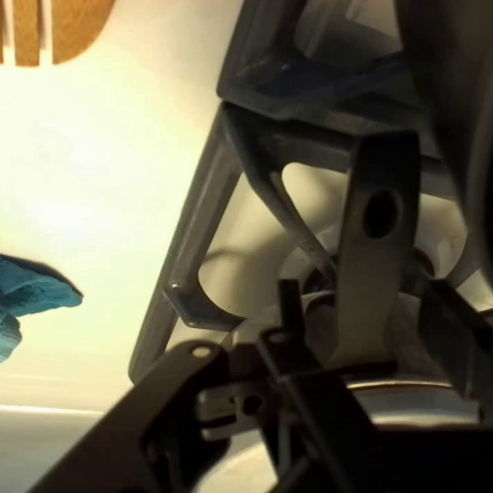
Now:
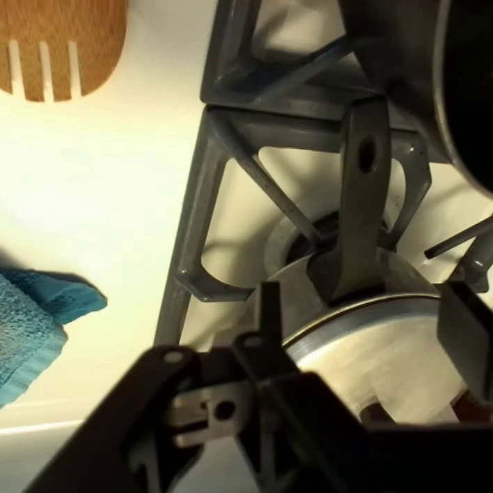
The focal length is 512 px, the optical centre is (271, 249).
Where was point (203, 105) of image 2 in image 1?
[219, 100]
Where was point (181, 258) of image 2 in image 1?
[173, 271]
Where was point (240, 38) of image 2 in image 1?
[277, 20]
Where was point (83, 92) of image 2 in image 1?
[55, 59]
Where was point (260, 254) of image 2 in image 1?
[275, 270]
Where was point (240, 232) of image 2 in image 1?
[254, 243]
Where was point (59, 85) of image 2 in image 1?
[23, 45]
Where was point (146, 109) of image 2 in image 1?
[142, 93]
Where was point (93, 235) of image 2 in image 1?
[69, 228]
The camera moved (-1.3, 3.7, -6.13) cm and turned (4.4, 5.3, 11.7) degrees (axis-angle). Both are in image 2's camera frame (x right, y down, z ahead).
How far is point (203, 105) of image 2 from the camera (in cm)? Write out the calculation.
Same point in image 1: (219, 100)
Lens distortion: small
With the camera's turn undone = (219, 100) rotated by (-4.4, -5.3, -11.7) degrees = (147, 158)
Shift in x = 147 - 203 = -56 px
Pixels from centre = 147 - 271 = -124 px
Depth = (focal length * move right - pixels from centre * move ahead) / shift = (512 * (-1.3) - (-124) * (-6.13)) / (-56) = (-665.6 - 760.12) / (-56) = -1425.72 / (-56) = 25.5 cm
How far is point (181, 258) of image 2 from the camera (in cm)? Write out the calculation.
Same point in image 1: (173, 271)
Lens distortion: small
With the camera's turn undone = (173, 271) rotated by (-4.4, -5.3, -11.7) degrees = (133, 336)
Shift in y = 336 - 258 = 78 px
Pixels from centre = 336 - 249 = 87 px
Depth = (focal length * move down - pixels from centre * move ahead) / shift = (512 * 3.7 - 87 * (-6.13)) / 78 = (1894.4 - (-533.31)) / 78 = 2427.71 / 78 = 31.1 cm
